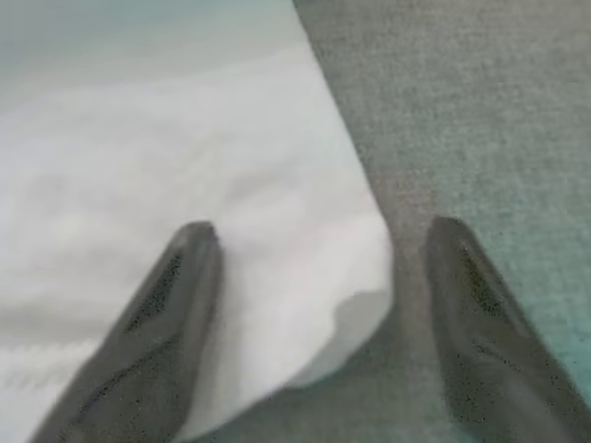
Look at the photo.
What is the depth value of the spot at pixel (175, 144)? 112 mm
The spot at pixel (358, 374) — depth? 90 mm
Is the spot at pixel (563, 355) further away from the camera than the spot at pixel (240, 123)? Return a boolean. false
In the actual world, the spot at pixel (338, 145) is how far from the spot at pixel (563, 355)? 47 mm
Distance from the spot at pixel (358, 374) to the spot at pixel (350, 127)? 43 mm
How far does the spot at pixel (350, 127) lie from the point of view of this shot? 112 mm
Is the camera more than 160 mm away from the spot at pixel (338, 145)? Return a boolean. false
